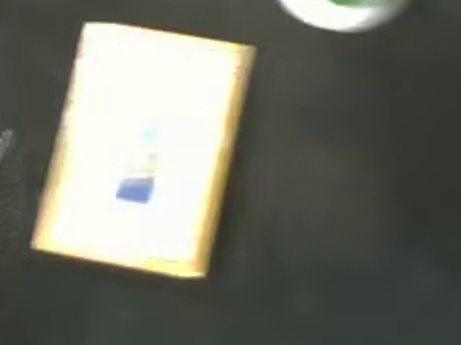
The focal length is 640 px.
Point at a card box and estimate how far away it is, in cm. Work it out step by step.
Location: (148, 149)
Opposite edges: (118, 265), (168, 31)
Apparent size = sqrt((168 - 118)^2 + (265 - 31)^2) = 239 px
Actual size: about 9.6 cm
Depth = focal length * actual size / apparent size = 640 * 9.6 / 239 = 25.7 cm
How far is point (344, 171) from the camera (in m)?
0.26
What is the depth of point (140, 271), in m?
0.26
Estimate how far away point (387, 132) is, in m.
0.26
